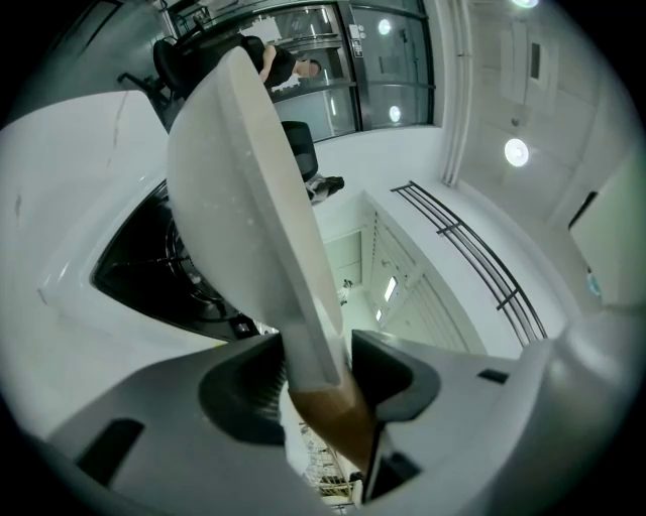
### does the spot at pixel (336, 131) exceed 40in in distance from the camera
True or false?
True

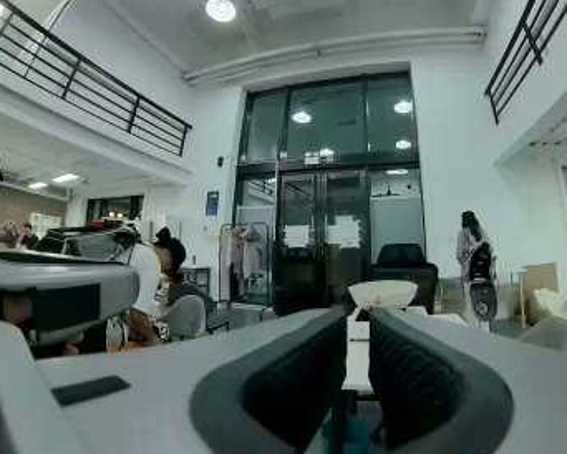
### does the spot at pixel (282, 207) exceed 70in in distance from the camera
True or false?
True

